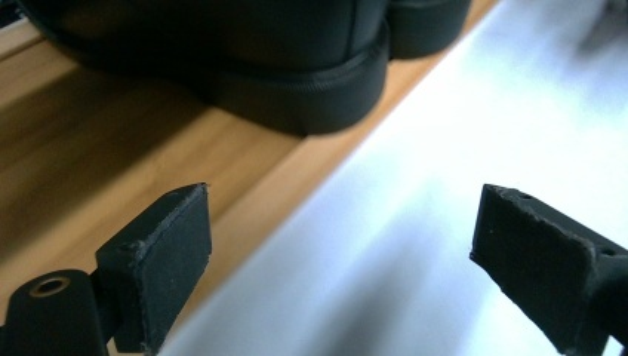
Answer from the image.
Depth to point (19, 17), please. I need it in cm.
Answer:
22.1cm
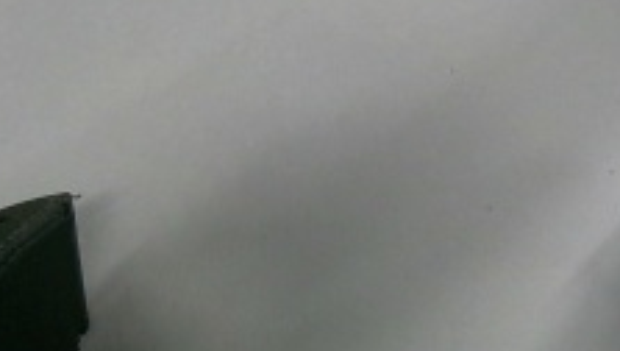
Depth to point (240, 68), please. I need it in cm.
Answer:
12.5cm
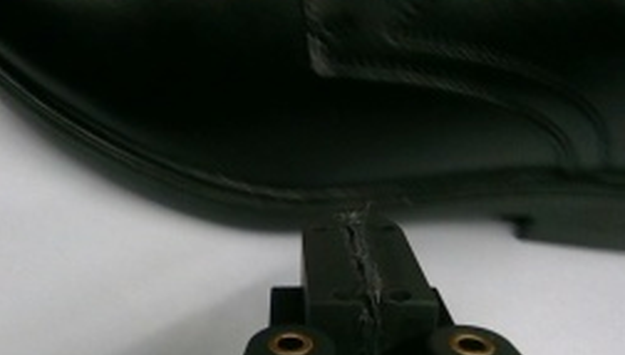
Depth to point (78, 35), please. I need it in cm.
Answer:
16.0cm
